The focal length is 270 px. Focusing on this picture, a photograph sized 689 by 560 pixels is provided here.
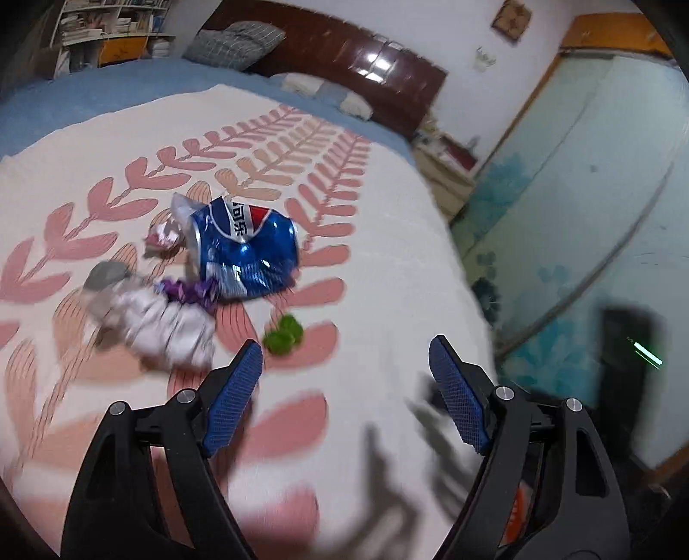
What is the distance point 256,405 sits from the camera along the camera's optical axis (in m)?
0.141

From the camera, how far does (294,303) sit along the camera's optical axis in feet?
0.753

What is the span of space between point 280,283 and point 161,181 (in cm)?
22.2

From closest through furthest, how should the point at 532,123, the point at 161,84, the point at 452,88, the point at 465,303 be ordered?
the point at 465,303
the point at 161,84
the point at 532,123
the point at 452,88

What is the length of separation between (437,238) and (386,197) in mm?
141

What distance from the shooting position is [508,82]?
128.4 centimetres

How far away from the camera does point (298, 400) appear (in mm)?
155

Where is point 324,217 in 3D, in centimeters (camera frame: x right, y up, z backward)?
(-3.1, 8.5, -37.8)

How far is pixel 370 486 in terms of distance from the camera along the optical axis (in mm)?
119

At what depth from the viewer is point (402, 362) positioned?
214mm

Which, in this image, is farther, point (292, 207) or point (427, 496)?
point (292, 207)

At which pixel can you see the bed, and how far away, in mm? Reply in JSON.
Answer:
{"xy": [387, 258], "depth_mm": 348}

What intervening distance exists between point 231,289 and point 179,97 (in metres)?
0.729

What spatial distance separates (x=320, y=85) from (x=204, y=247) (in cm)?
155.6

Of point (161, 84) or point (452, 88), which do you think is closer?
point (161, 84)

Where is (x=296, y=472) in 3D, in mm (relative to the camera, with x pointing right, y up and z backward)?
(-27, -108, -115)

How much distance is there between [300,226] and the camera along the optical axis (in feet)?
1.094

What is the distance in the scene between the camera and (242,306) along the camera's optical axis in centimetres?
20.3
